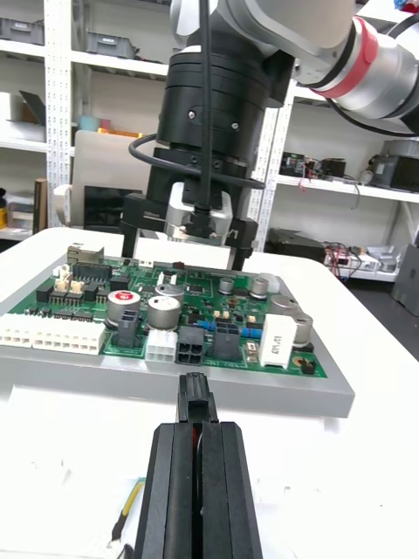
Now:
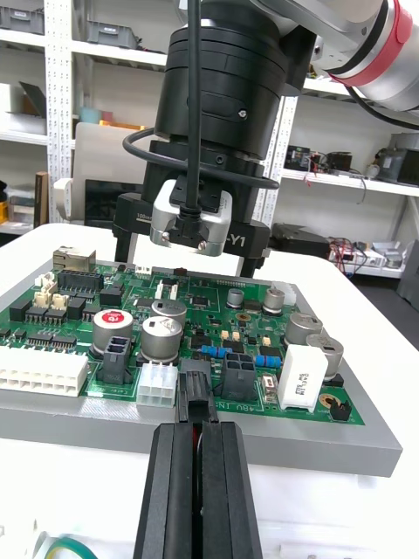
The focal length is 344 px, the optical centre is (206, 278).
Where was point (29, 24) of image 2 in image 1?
[29, 35]
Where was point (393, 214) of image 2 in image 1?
[386, 219]
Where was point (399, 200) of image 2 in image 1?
[392, 205]
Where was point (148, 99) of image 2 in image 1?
[146, 107]
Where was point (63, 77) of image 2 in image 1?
[62, 86]
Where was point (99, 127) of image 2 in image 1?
[99, 135]
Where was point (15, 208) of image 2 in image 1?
[14, 214]
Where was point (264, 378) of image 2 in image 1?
[248, 344]
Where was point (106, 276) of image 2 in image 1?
[113, 268]
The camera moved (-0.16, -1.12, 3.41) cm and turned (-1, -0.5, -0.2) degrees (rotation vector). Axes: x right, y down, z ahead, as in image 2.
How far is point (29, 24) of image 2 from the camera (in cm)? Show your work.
In image 1: (29, 35)
Lens distortion: small
Corrected for the turn = (29, 35) rotated by (1, 0.5, 0.2) degrees = (31, 26)
Disparity in x = 31 − 29 = 2 px, too small to triangulate
Depth by eye ≈ 197.5 cm
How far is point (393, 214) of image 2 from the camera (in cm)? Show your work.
In image 1: (386, 219)
Lens distortion: small
Corrected for the turn = (386, 219) rotated by (1, 0.5, 0.2) degrees = (391, 213)
Disparity in x = 391 − 393 = -2 px, too small to triangulate
Depth by eye ≈ 296.4 cm
